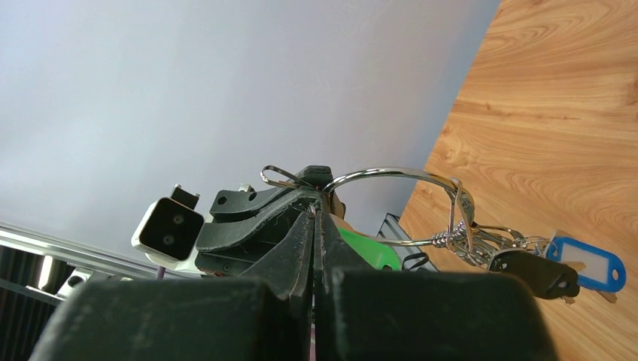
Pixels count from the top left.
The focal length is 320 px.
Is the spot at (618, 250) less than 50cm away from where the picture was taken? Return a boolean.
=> True
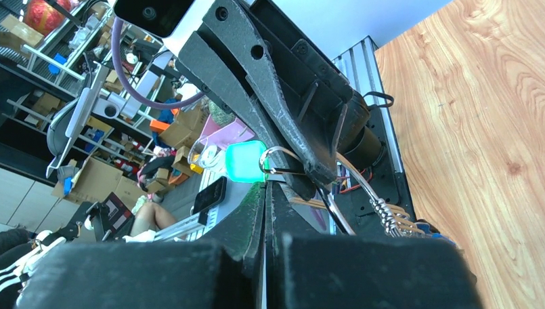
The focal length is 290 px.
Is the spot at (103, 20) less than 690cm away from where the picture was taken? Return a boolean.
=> True
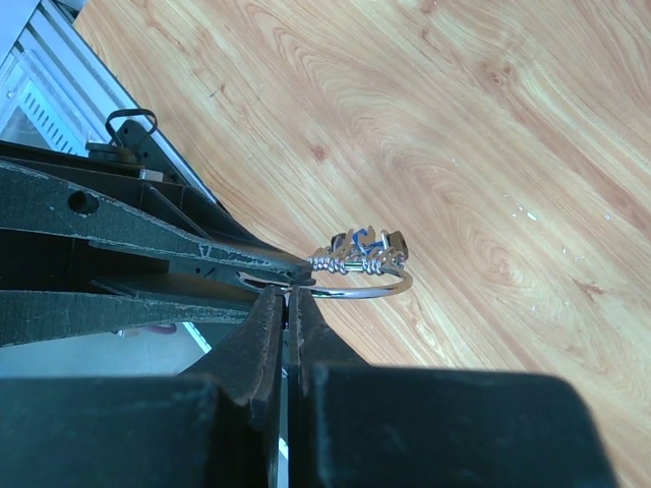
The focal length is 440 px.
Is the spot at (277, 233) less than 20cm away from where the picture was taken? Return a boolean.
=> False
